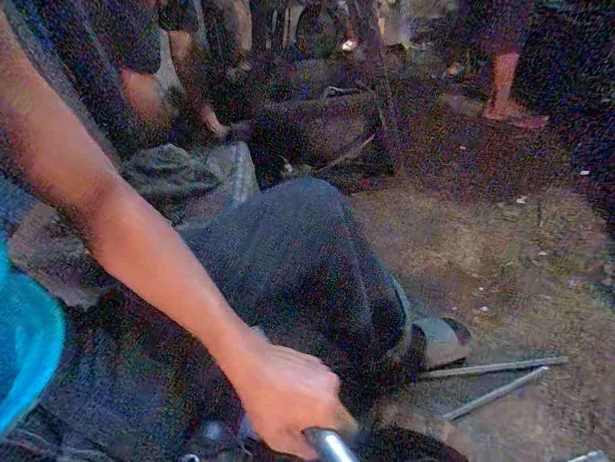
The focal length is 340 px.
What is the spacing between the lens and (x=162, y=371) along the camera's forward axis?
13.07 inches

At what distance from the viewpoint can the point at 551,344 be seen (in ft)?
2.582

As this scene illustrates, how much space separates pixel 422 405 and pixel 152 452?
1.967ft

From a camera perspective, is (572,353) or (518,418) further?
(572,353)

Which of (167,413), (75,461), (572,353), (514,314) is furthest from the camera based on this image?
(514,314)

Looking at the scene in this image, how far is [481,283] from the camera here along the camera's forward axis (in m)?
0.938

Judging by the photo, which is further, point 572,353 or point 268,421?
point 572,353

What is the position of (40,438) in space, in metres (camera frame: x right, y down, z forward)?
(-0.203, 0.157, 0.259)

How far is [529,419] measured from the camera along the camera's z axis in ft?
2.268

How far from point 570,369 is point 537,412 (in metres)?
0.132

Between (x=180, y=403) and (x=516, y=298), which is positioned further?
(x=516, y=298)

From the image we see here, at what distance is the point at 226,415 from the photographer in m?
0.346

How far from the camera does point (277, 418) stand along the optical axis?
0.321 meters

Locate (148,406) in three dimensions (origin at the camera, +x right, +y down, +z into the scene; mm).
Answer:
(-146, 161, 314)

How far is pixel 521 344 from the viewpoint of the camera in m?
0.794

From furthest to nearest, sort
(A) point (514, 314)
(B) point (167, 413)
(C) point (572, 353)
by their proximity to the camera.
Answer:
(A) point (514, 314) → (C) point (572, 353) → (B) point (167, 413)

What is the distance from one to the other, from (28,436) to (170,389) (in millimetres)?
107

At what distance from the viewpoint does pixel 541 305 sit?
34.07 inches

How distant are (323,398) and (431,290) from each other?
0.702 metres

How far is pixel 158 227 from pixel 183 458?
0.221 m

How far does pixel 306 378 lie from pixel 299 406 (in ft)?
0.082

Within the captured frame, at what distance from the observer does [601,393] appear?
2.323ft

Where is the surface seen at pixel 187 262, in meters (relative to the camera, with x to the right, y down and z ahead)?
(-0.125, 0.032, 0.354)
